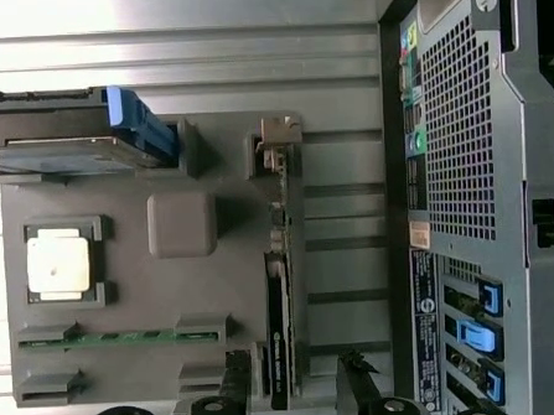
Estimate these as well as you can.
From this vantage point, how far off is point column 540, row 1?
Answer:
34.6 cm
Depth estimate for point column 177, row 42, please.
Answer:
36.0 cm
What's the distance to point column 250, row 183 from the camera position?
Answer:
35.7 cm
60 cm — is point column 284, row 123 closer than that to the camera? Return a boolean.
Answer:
true
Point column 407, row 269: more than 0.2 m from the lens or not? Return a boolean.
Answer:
true
